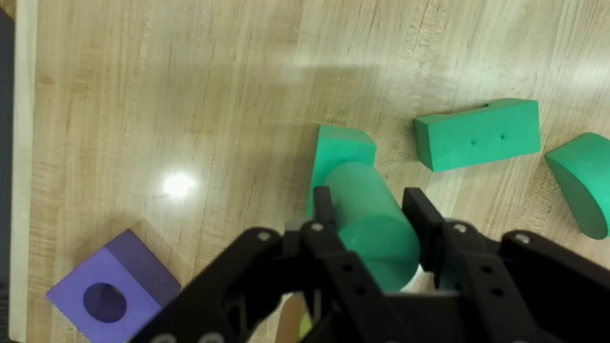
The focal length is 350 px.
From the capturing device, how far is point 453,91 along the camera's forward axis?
27.7cm

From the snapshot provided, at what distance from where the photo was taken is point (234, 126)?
0.980ft

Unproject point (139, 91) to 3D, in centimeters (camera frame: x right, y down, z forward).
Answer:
(-14.1, -6.9, 29.7)

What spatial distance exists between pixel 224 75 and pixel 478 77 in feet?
0.665

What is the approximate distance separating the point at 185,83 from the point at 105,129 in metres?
0.084

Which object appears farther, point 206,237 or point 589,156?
point 206,237

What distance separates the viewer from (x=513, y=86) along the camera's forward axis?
27.4 cm

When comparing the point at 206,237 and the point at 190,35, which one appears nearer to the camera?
the point at 190,35

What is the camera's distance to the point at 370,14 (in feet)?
0.885

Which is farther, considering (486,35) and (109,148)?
(109,148)

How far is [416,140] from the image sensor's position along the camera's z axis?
288 millimetres

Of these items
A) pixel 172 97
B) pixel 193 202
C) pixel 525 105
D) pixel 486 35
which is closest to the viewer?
pixel 525 105

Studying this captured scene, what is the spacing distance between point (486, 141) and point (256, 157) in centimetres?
18.0

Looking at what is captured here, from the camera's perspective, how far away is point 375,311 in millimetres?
77

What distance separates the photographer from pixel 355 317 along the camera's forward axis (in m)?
0.075

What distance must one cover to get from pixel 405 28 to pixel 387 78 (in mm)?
39

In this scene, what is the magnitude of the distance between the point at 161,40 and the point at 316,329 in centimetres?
27.7

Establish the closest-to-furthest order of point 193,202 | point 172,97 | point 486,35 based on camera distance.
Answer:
point 486,35 → point 172,97 → point 193,202

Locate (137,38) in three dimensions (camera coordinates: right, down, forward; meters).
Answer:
(-0.138, -0.110, 0.287)

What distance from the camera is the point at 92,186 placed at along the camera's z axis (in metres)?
0.320

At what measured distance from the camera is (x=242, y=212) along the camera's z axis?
315mm

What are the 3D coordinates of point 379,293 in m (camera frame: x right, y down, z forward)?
(0.018, 0.030, 0.086)

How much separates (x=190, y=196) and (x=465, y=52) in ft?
0.851
